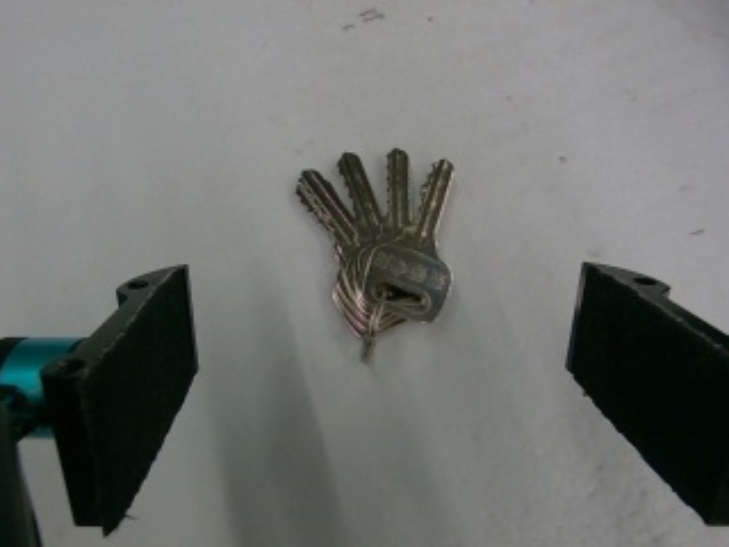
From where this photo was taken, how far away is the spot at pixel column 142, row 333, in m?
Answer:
Roughly 0.075 m.
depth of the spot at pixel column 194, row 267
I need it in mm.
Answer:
Around 145 mm.
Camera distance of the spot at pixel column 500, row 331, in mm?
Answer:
I'd say 144 mm.
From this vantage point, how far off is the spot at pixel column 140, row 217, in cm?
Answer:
The spot at pixel column 140, row 217 sits about 14.9 cm away.
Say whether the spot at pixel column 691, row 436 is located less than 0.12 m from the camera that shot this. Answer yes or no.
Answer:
Yes.
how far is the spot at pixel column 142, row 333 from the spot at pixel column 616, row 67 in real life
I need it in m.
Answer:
I'd say 0.177 m.
